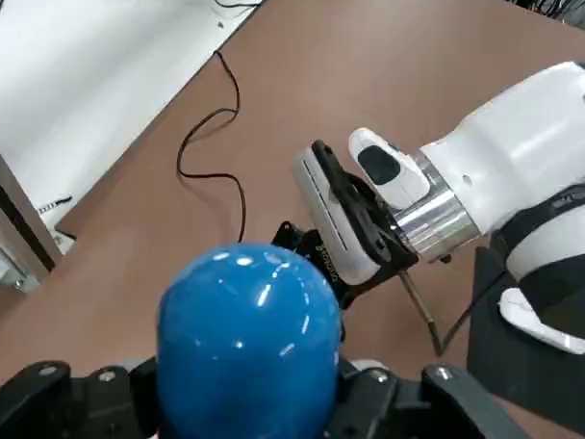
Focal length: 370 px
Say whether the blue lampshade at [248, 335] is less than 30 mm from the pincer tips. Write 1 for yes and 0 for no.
0
